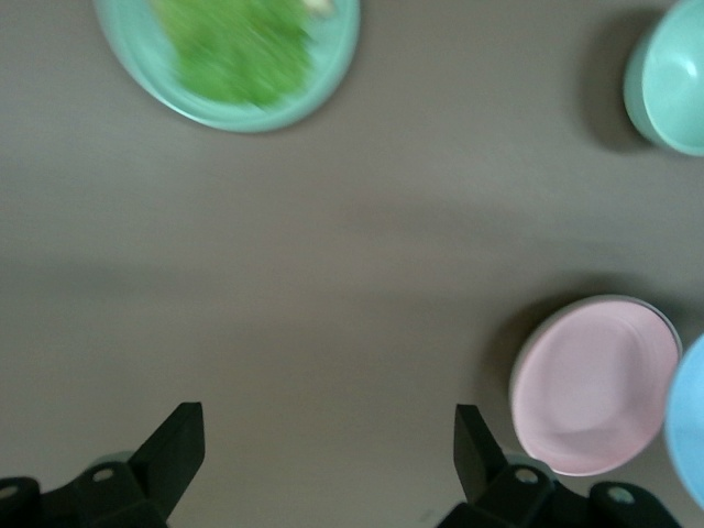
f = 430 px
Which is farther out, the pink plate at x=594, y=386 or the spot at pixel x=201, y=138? The pink plate at x=594, y=386
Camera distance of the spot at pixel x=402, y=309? 43.3 cm
